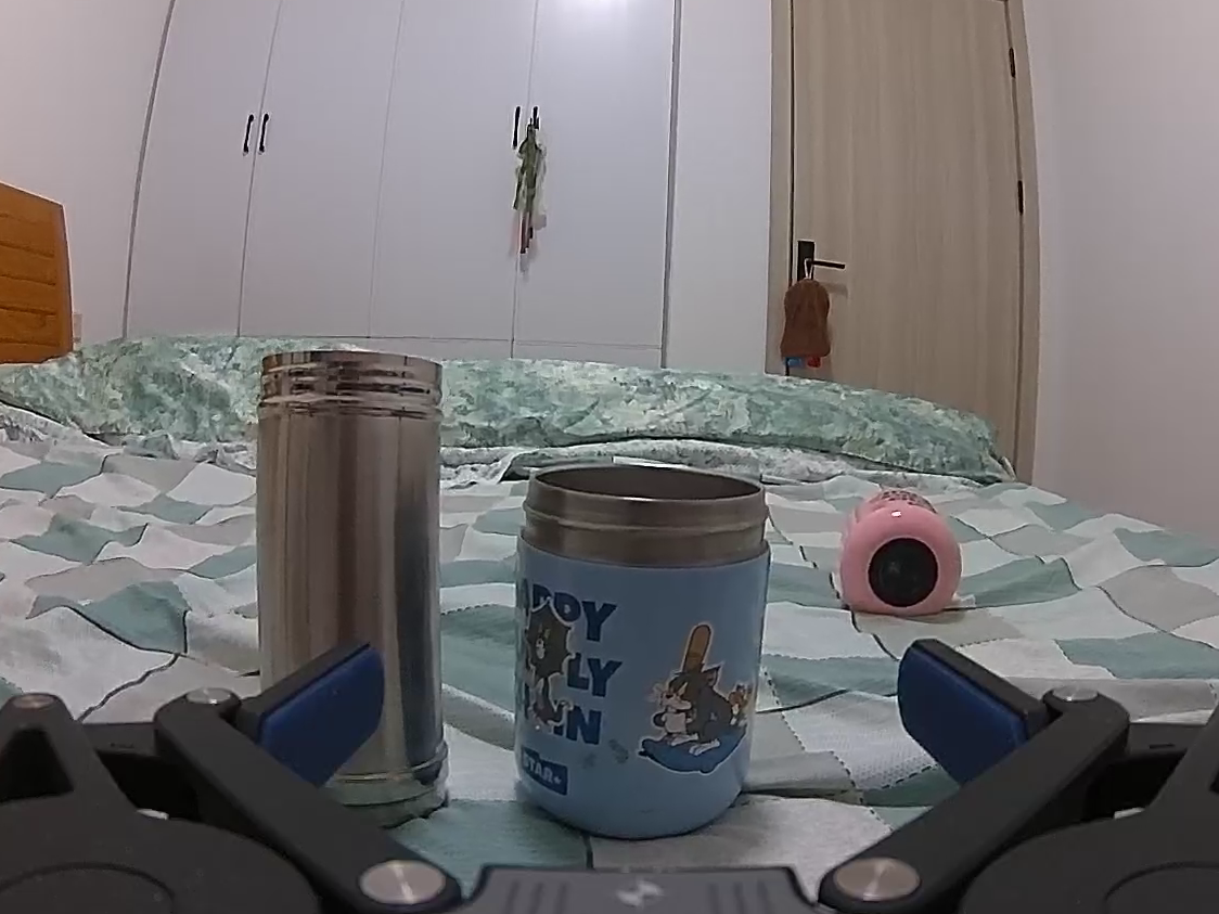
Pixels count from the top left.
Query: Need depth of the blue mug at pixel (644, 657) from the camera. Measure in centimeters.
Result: 22.6 cm
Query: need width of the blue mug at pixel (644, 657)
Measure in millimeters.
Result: 76 mm
